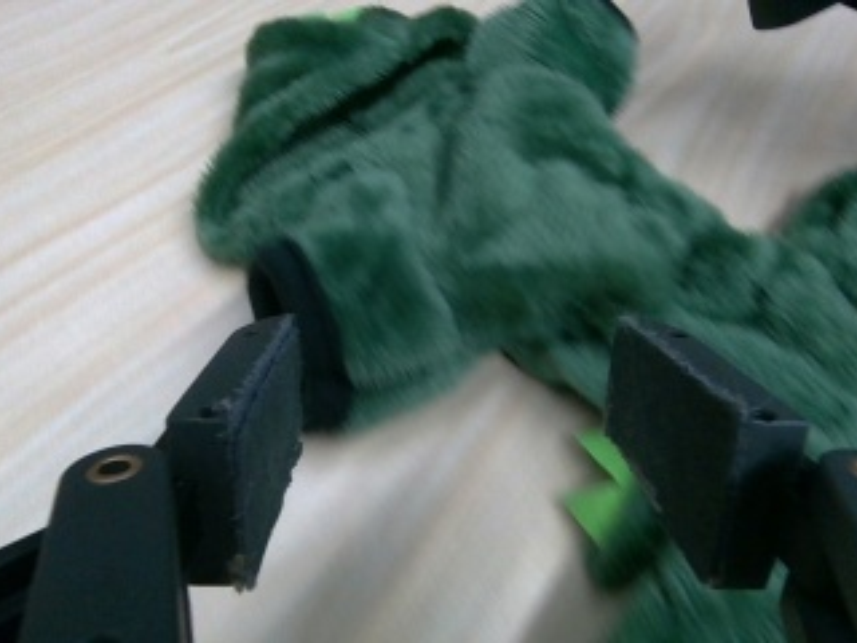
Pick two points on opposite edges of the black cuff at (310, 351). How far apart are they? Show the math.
Physical size: about 4.8 cm
Endpoints: (264, 247), (341, 421)
Apparent size = sqrt((341 - 264)^2 + (421 - 247)^2) = 190 px
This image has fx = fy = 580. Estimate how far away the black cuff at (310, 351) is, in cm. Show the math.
Depth = focal length * physical size / apparent size = 580 * 4.8 / 190 = 14.7 cm
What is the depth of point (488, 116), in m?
0.168
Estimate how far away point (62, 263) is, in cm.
18.1
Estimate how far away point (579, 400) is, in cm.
17.6
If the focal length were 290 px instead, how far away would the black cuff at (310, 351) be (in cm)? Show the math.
Depth = focal length * physical size / apparent size = 290 * 4.8 / 190 = 7.3 cm
